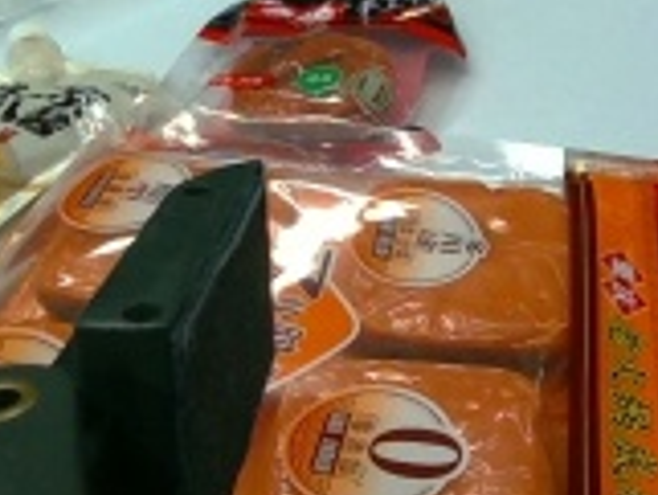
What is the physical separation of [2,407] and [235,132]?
0.244 meters

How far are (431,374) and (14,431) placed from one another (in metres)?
0.142

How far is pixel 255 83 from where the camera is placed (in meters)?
0.319

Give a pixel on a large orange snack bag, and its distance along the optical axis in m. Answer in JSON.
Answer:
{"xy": [373, 407], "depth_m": 0.193}

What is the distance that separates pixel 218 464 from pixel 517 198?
17.9 cm

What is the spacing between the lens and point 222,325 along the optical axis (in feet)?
0.266

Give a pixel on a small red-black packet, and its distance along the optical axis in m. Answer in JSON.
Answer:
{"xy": [337, 59], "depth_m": 0.324}

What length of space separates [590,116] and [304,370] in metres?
0.172

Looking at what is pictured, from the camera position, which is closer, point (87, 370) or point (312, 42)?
point (87, 370)

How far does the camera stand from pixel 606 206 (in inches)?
9.66

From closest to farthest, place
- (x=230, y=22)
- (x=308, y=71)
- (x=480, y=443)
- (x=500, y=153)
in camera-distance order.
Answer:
(x=480, y=443) < (x=500, y=153) < (x=308, y=71) < (x=230, y=22)

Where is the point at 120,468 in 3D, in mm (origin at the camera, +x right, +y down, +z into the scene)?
(-16, 17, 74)

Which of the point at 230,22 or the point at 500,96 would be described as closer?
the point at 500,96

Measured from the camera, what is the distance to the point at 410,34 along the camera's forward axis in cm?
35.2

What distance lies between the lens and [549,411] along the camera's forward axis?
19.0cm

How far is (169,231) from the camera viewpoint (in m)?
0.087

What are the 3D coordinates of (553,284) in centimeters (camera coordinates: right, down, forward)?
(5.7, 0.9, 22.0)

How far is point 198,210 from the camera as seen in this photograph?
0.091 meters

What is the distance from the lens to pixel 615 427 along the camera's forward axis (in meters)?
0.189
